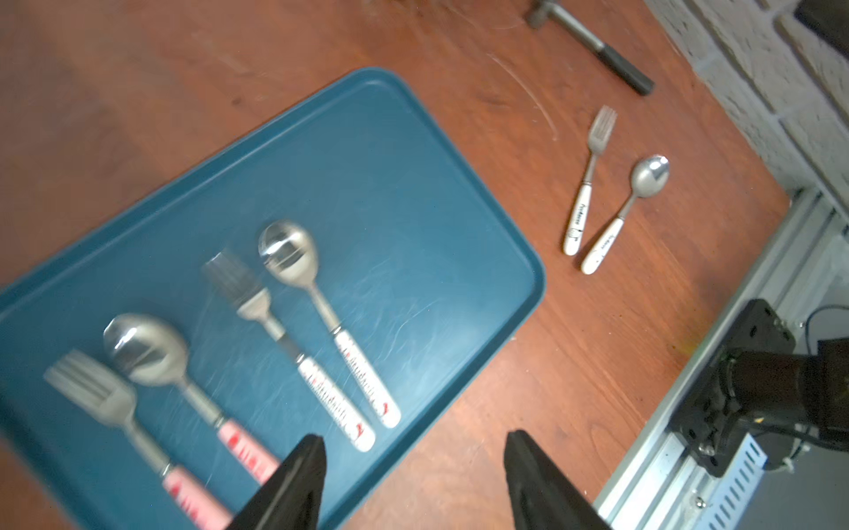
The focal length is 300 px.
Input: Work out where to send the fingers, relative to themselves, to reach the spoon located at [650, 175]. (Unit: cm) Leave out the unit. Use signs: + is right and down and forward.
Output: [+27, -2, +29]
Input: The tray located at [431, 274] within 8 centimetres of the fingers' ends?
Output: no
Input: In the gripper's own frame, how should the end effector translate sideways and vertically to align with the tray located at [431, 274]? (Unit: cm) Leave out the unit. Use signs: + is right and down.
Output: [+1, +4]
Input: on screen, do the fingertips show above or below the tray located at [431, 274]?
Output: below
